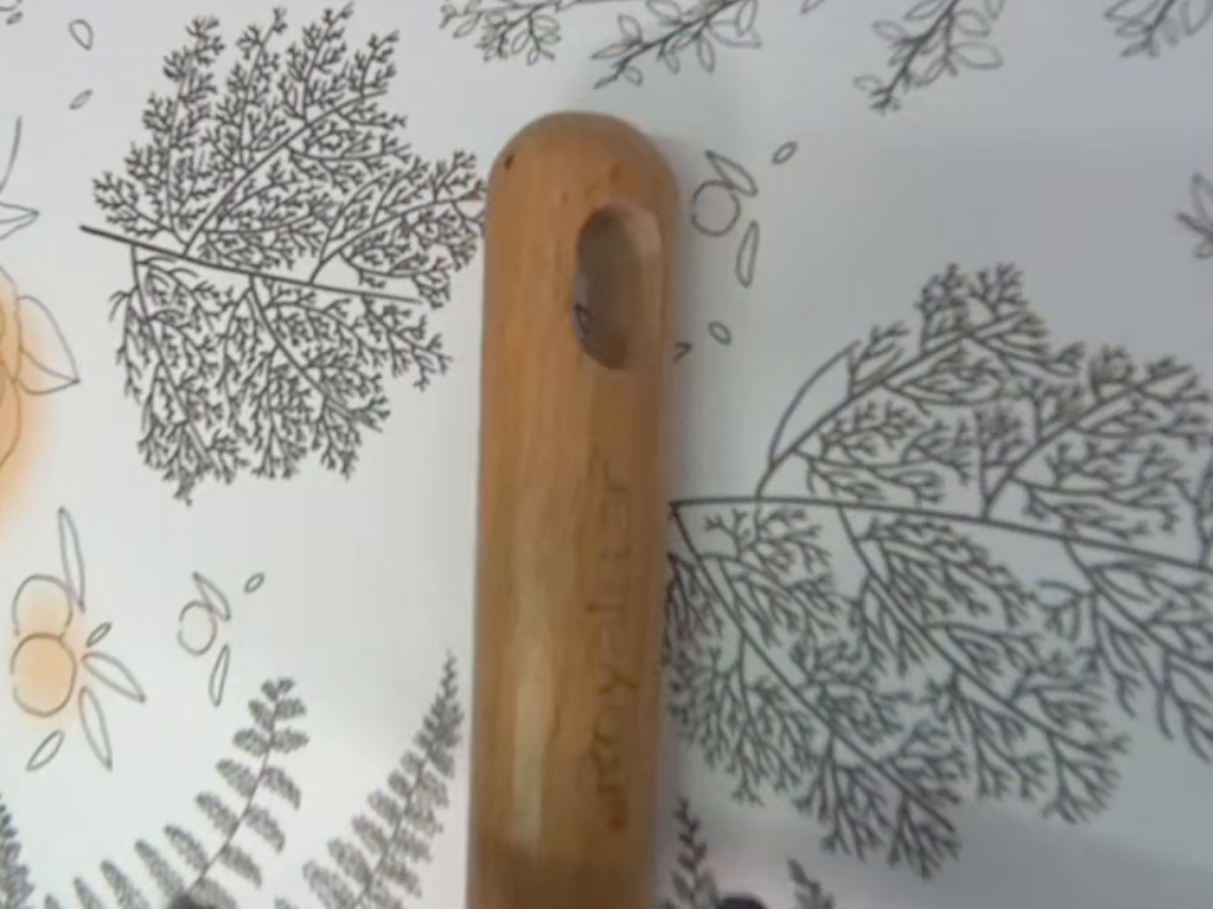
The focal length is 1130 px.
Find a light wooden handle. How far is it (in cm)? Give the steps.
Position in the image: (566, 524)
Edges: (472, 715), (659, 721)
Span in the image = √((659 - 472)² + (721 - 715)²) = 187 px
Real span ≈ 1.9 cm
Distance = focal length · real span / span in the image = 1130 · 1.9 / 187 = 11.5 cm
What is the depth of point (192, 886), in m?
0.143
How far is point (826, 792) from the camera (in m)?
0.122
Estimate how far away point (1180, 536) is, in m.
0.115
